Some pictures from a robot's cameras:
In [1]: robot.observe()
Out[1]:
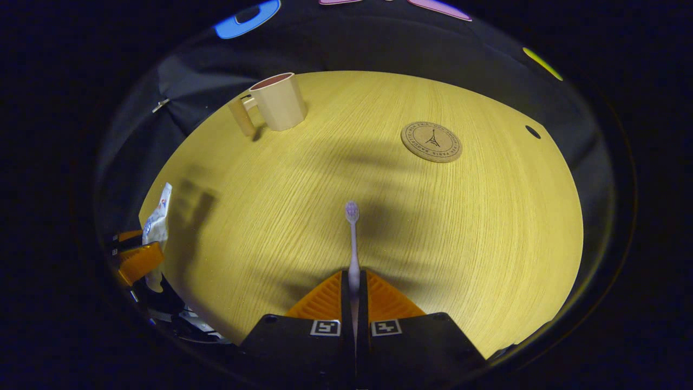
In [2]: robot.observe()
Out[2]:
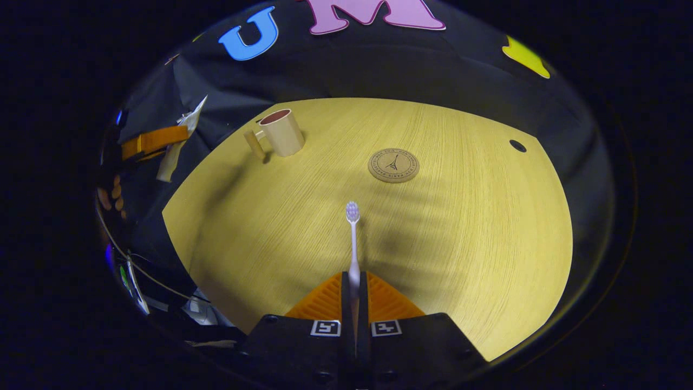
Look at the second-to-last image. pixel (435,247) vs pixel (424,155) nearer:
pixel (435,247)
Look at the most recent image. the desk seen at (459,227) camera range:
0.210 m
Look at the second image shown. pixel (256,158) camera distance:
0.400 m
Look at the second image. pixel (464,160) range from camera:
0.280 m
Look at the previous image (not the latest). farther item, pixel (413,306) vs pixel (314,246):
pixel (314,246)
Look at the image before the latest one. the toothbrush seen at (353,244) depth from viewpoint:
0.155 m
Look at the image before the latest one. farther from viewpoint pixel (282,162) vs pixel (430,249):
pixel (282,162)
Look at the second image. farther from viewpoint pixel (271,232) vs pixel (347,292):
pixel (271,232)
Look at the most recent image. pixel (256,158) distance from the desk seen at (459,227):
0.473 m
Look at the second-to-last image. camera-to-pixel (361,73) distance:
0.380 m
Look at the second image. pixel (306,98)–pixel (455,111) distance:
0.566 m
